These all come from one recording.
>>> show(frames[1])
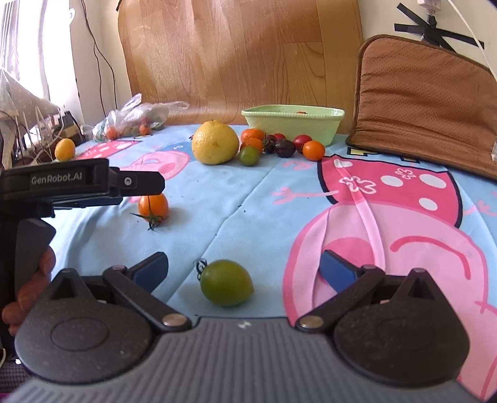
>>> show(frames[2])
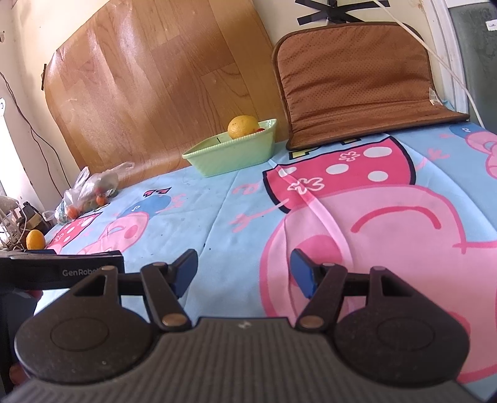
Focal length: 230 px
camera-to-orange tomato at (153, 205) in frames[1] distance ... 19.9 centimetres.
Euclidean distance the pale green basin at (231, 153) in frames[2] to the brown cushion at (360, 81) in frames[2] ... 31.7 centimetres.
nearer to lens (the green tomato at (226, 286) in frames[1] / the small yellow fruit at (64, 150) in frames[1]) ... The green tomato.
